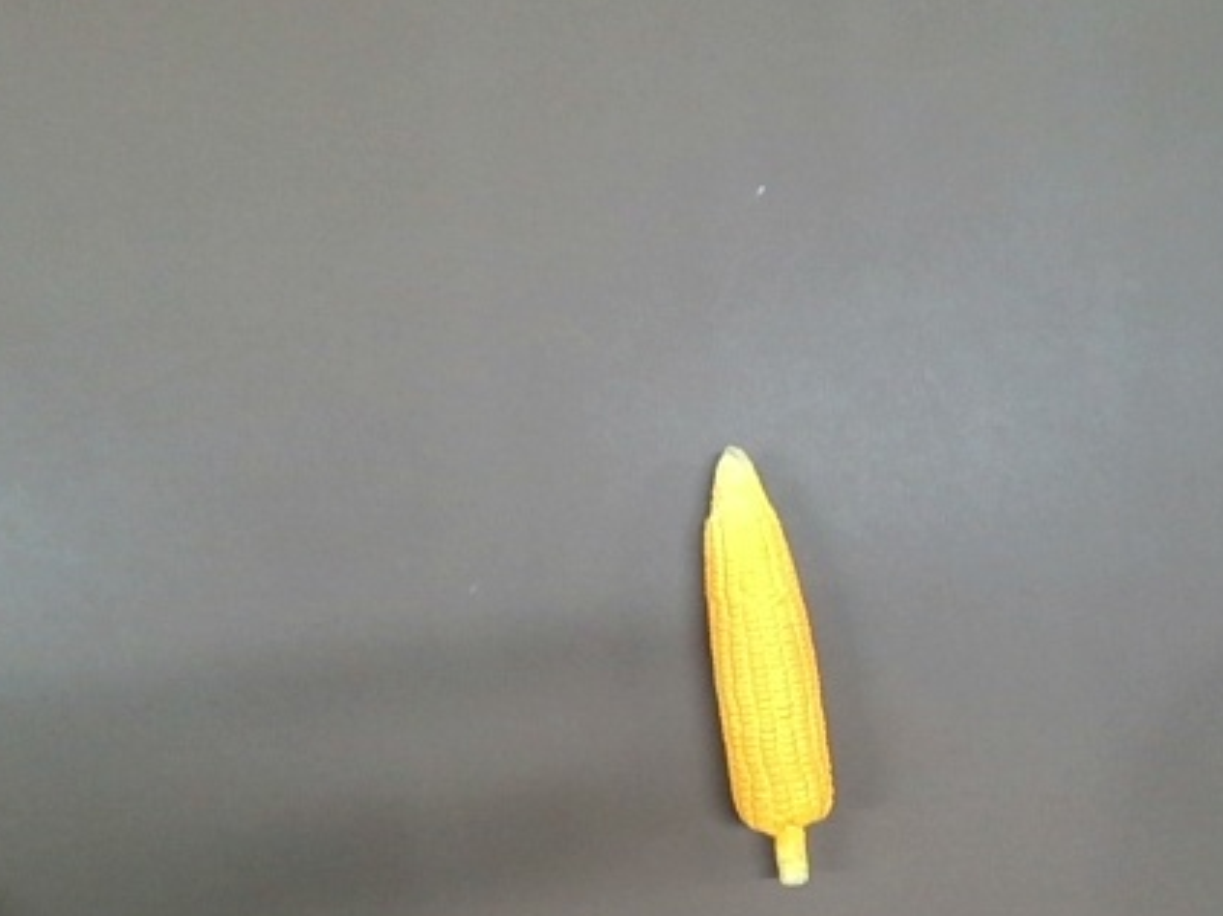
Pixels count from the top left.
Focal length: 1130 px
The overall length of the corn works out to 20.8 cm.
